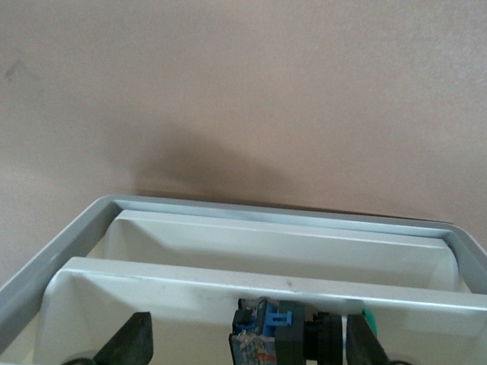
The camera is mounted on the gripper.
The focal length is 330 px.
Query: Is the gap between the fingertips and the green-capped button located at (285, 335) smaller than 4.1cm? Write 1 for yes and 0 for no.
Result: 1
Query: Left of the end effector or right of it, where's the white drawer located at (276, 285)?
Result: right
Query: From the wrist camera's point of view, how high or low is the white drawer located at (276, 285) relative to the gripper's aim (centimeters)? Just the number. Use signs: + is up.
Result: +1.7
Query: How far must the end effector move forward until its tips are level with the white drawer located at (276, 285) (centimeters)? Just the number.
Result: 2.1
